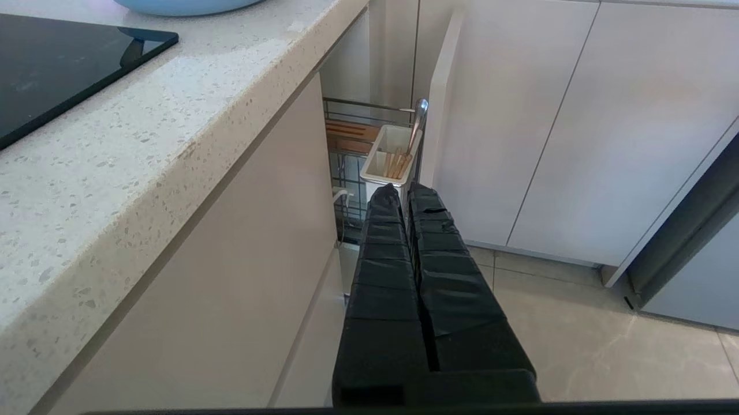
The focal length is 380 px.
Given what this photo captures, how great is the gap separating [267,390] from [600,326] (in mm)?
957

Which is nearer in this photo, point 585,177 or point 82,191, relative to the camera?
point 82,191

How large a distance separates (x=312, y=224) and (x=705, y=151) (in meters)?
0.821

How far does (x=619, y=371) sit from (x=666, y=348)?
6.31 inches

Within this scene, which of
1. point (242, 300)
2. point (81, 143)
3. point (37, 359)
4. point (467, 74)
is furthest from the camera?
point (467, 74)

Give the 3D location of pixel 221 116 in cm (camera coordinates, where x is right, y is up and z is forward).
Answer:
(-9.5, 6.3, 24.4)

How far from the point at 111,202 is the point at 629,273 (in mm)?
1301

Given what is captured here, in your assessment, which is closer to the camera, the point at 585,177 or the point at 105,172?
the point at 105,172

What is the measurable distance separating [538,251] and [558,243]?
2.29 inches

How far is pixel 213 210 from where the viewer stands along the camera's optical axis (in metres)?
0.281

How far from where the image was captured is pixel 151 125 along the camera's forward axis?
0.234 m

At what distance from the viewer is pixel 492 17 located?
691 mm

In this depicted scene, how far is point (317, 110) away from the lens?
0.489 m

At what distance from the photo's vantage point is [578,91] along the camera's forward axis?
0.743 m

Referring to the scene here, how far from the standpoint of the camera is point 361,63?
72.6 cm

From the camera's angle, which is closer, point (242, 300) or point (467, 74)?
point (242, 300)

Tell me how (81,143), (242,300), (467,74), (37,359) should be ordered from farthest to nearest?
1. (467,74)
2. (242,300)
3. (81,143)
4. (37,359)

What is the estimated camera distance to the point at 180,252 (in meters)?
0.251

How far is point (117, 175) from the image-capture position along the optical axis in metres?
0.201

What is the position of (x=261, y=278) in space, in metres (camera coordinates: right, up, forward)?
(-0.107, -0.066, 0.378)

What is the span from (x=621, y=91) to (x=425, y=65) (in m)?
0.388

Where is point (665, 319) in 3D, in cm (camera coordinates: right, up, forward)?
(82.4, -29.6, 102.0)

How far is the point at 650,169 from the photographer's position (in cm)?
81.3
